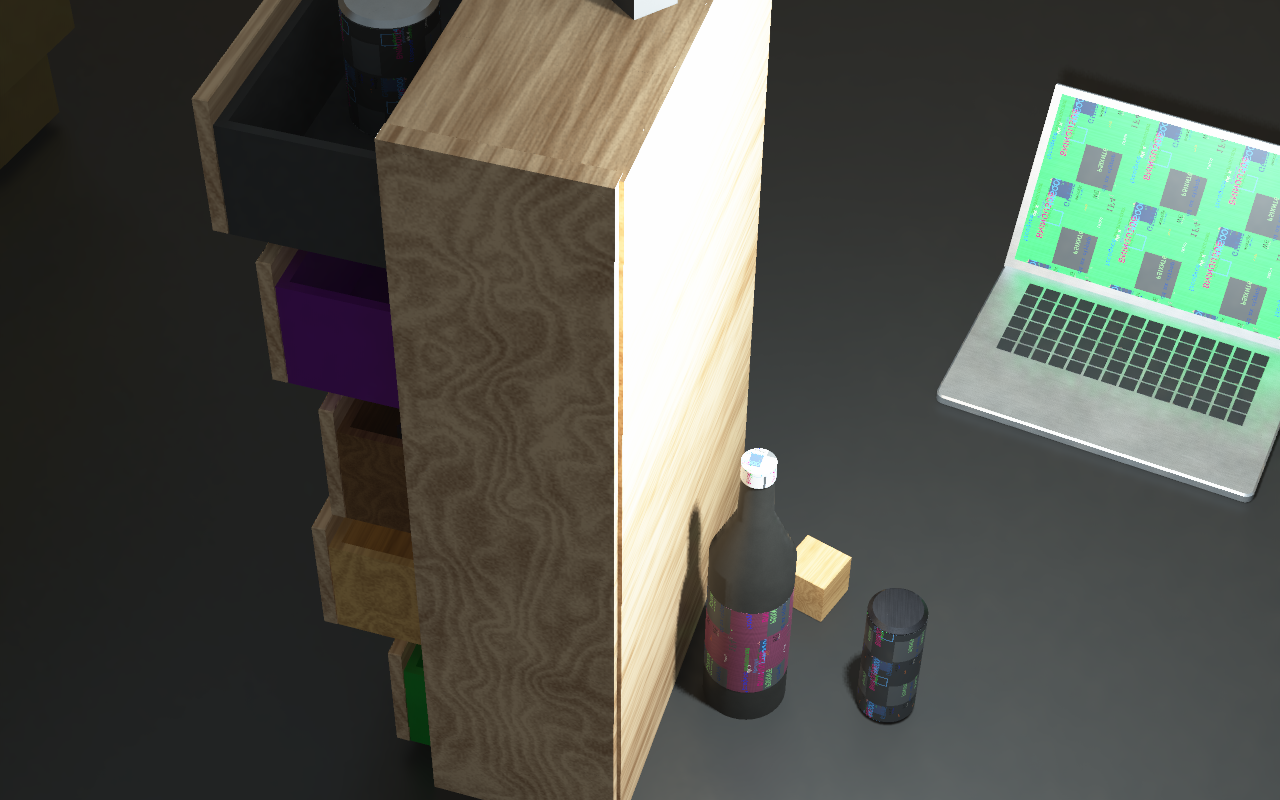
**Question:** If I'm looking through this camera, how far away is the bottle at (749,599)? (Unit: metres)
**Answer:** 1.96 m

**Question:** Judge whether point (804,595) lies more than 5.3 m away from the camera. (Y/N)
**Answer:** N

**Question:** What's the depth of the laptop at (1138,297) in this frame? (Unit: metres)
**Answer:** 2.45 m

**Question:** What's the z-distance of the can at (384,53) from the camera? (Unit: metres)
**Answer:** 1.66 m

**Question:** what depth is point (568,211) at
(Unit: metres)
**Answer:** 1.50 m

**Question:** Along the viewing direction, how far away is point (9,49)? (Unit: metres)
**Answer:** 2.46 m

